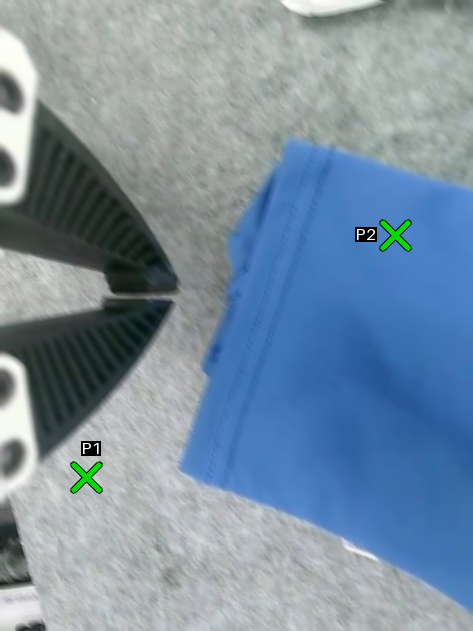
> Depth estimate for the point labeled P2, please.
Somewhere near 169 mm.
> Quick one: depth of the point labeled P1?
280 mm, roughly.
